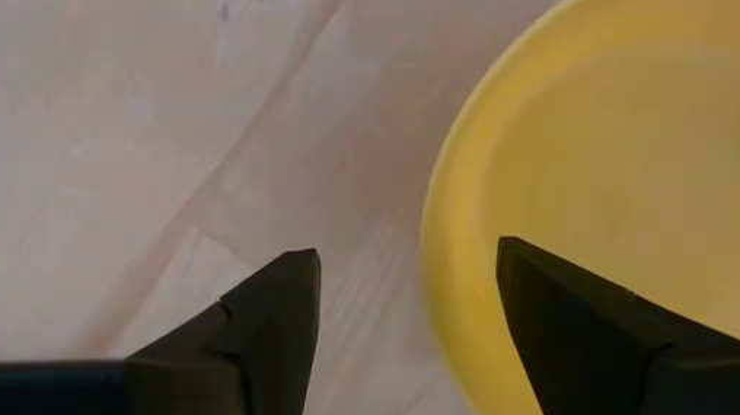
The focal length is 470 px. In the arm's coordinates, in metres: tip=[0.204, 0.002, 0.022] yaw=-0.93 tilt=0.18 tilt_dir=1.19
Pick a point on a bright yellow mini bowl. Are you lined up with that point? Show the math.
Bright yellow mini bowl: pixel (634, 150)
Where the gripper would land: (405, 208)
Gap right in the image ≈ 0.066 m
Gap up in the image ≈ 0.020 m
Image right, in the arm's axes = (cos(yaw), sin(yaw)) = (cos(-0.93), sin(-0.93)) = (0.598, -0.802)
Image up, in the arm's axes = (-sin(yaw), cos(yaw)) = (0.802, 0.598)
Move = gap right × image right + gap up × image up = 0.066 × (0.598, -0.802) + 0.020 × (0.802, 0.598) = (0.056, -0.041) m
Target = tip + move = (0.204, 0.002) + (0.056, -0.041) = (0.260, -0.039) m
Length of the move = √(0.056² + (-0.041)²) = 0.069 m
Lined up (within 0.02 m)? 0.069 ≥ 0.02, so no
